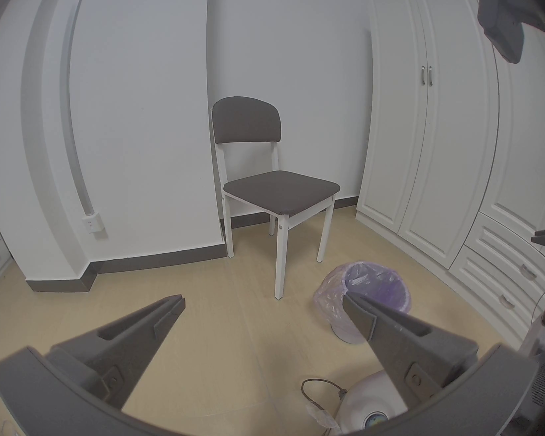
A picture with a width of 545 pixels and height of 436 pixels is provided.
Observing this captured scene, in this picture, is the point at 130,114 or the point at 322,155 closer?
the point at 130,114

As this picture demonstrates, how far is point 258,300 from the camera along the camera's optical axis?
0.693m

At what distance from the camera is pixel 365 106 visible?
3.809 ft

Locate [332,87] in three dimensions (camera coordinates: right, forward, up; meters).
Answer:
(0.440, 0.999, 0.917)

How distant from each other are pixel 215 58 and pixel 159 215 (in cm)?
89.1

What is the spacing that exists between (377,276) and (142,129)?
3.441 feet

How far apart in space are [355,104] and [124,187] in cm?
161.0

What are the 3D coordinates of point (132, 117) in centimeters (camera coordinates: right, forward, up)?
(-55.0, 48.5, 39.9)

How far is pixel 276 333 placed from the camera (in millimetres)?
567

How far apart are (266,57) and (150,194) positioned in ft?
3.264

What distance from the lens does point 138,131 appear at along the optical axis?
20.49 inches

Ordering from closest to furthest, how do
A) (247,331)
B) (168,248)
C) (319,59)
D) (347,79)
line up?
(247,331), (168,248), (319,59), (347,79)

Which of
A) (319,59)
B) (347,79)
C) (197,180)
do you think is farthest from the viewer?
(347,79)

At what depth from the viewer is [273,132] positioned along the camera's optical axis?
814 millimetres

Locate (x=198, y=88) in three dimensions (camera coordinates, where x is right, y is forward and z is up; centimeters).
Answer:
(-28.8, 53.6, 51.4)

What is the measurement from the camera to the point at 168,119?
0.548 meters

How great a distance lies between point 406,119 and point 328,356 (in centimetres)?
123.2

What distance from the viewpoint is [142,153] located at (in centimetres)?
56.3

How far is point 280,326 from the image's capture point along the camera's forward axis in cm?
59.2

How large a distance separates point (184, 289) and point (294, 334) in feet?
1.708

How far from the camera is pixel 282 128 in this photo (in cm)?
101.7

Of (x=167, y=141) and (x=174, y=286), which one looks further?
(x=174, y=286)

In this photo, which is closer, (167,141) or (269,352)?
(269,352)
